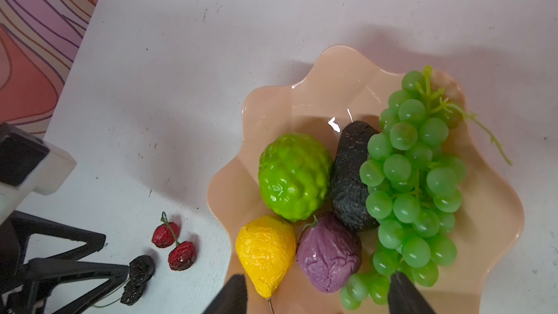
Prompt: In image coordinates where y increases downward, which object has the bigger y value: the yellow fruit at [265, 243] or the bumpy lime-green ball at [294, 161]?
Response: the yellow fruit

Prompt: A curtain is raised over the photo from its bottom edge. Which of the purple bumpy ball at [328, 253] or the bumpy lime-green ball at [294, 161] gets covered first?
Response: the purple bumpy ball

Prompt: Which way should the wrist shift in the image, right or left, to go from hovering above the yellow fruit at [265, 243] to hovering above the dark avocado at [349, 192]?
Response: right

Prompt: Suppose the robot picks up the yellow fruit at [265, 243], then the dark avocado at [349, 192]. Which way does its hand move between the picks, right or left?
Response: right

